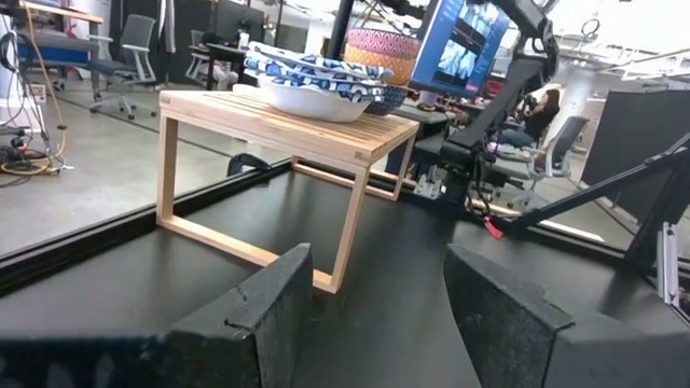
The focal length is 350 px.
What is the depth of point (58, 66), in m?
3.953
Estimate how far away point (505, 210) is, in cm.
76.9
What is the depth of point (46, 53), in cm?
367.9
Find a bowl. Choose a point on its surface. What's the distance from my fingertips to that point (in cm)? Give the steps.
Where the fingertips would meet: at (380, 258), depth ~ 11.0 cm
Bowl: at (309, 102), depth ~ 39.5 cm
Forward = object depth - fingertip depth = 39.5 - 11.0 = 28.5 cm
Right of the fingertips ~ -5.3 cm
Down from the fingertips ~ -12.6 cm
Distance = sqrt(forward**2 + right**2 + down**2) = sqrt(28.5**2 + (-5.3)**2 + (-12.6)**2) = 31.6 cm
